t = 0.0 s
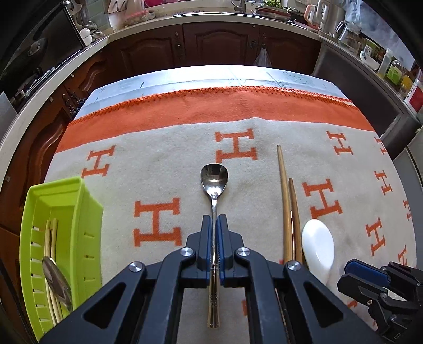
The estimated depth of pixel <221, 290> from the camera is 0.110 m.
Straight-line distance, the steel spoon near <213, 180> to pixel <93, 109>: 0.290 m.
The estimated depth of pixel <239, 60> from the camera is 0.659 m.
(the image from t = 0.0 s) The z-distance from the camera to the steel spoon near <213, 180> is 0.152 m.
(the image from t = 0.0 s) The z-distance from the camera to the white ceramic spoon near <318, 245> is 0.111 m.
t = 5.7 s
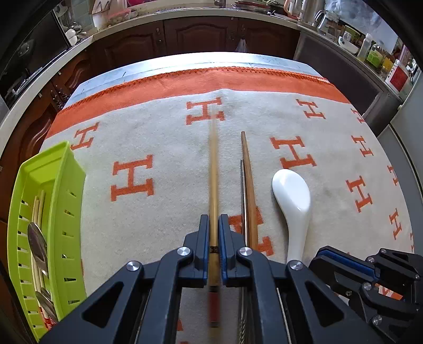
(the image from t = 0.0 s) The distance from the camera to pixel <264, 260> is 0.071 m.
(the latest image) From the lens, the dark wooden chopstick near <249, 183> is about 0.144 m away.
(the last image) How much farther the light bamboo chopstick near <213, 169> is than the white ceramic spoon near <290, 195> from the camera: 0.027 m.
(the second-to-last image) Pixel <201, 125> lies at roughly 0.195 m from the camera.
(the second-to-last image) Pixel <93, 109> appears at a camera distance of 0.239 m.
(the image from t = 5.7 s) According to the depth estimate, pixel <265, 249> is 0.119 m from the camera.
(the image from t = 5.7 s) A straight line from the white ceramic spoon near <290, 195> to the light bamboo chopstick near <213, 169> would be 0.073 m long.
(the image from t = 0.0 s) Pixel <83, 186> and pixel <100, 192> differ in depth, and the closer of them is pixel <83, 186>.
